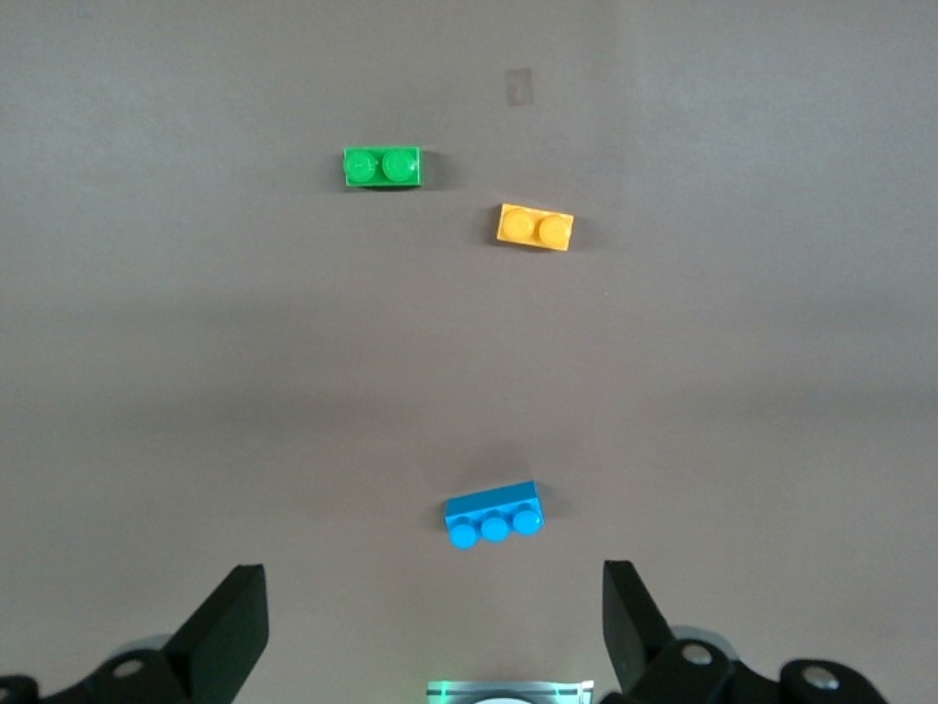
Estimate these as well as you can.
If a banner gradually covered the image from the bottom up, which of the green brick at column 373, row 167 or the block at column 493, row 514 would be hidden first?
the block
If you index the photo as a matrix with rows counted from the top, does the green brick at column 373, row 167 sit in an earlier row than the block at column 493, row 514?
yes
